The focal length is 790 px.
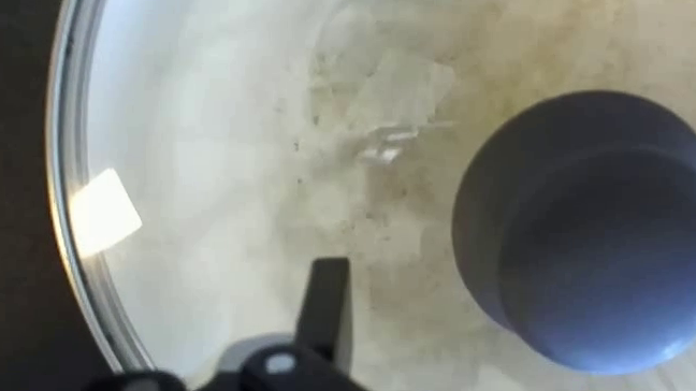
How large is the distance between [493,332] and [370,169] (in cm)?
7.9

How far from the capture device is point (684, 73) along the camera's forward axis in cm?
26.1

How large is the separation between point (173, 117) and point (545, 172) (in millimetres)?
142

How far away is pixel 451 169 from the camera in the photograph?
0.910 ft

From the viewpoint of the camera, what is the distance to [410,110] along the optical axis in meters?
0.27

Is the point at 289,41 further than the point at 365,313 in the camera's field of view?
No

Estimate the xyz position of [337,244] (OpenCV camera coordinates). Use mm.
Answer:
(-3, 18, 289)

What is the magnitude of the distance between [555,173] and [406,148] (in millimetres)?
122

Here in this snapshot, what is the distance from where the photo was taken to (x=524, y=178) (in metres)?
0.16

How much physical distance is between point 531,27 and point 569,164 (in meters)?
0.12

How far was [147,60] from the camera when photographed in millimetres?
246

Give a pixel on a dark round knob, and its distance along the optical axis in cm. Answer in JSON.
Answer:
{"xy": [610, 254], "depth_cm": 15.3}

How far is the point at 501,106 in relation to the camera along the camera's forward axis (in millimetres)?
269

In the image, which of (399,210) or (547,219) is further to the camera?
(399,210)

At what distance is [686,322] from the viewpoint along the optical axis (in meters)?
0.15

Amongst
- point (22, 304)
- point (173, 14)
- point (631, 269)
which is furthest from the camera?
point (22, 304)

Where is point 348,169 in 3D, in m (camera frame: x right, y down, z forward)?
(0.001, -0.009, 0.279)

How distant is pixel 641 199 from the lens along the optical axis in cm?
15.3
